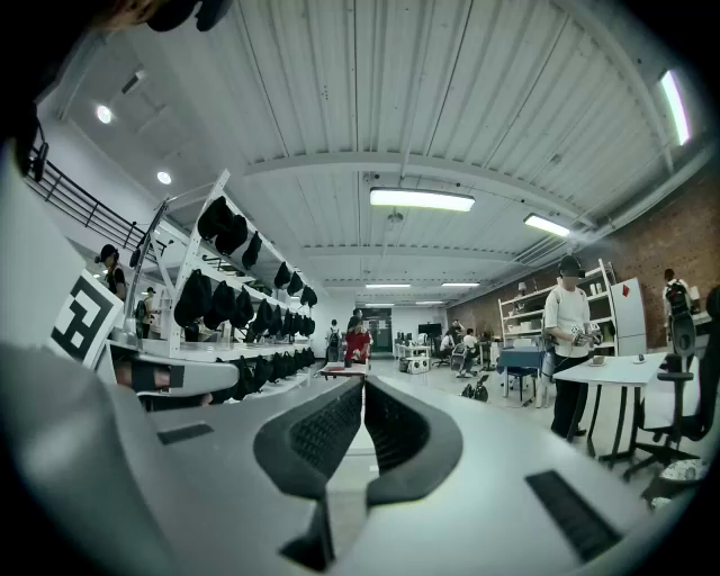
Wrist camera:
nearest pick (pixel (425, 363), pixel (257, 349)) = pixel (257, 349)
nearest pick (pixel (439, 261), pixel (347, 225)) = pixel (347, 225)
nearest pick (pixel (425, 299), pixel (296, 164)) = pixel (296, 164)
